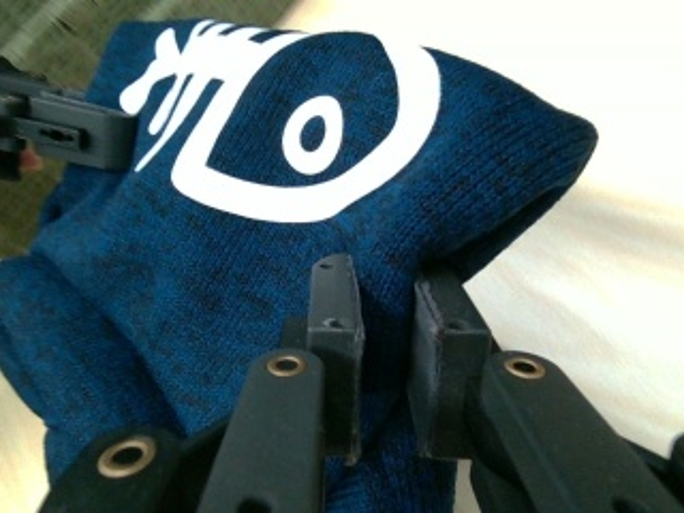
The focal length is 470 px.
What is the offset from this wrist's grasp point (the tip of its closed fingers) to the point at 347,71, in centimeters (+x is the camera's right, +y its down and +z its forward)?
(-0.5, -5.5, 0.9)

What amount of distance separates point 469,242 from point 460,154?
0.019m

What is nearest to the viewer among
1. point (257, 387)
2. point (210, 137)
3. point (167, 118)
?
point (257, 387)

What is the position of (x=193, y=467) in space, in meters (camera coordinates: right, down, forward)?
(-0.019, 0.027, 0.058)

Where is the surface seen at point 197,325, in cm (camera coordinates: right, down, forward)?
(-4.1, 2.0, 13.2)

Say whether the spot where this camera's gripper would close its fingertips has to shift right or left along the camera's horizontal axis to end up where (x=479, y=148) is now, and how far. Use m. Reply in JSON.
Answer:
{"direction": "right", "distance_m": 0.019}

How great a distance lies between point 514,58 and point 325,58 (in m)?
0.170

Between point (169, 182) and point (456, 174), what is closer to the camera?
point (456, 174)

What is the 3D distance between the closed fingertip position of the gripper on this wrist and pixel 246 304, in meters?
0.033

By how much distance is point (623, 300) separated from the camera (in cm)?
17.2

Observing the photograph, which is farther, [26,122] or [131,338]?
[26,122]

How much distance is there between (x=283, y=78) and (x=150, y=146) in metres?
0.071

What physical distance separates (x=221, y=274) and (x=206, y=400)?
0.113 feet

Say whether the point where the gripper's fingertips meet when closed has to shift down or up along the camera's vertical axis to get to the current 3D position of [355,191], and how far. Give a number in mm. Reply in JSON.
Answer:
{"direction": "up", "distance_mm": 21}

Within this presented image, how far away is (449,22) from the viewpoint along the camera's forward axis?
0.295 meters

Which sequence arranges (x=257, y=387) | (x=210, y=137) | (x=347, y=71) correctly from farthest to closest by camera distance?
(x=210, y=137)
(x=347, y=71)
(x=257, y=387)

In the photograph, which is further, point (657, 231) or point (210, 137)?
point (657, 231)

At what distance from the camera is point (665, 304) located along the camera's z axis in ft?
0.541

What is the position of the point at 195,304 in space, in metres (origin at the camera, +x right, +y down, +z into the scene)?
(-0.043, 0.014, 0.135)

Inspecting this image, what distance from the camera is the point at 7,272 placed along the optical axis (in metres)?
0.183

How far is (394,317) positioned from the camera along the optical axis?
9.0 centimetres

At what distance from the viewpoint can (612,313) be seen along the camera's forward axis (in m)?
0.171

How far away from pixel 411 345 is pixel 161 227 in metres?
0.104

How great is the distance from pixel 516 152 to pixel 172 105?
139mm

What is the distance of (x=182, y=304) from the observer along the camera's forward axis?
13.8cm

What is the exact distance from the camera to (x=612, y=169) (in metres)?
0.198

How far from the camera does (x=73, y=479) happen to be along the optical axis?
50 millimetres
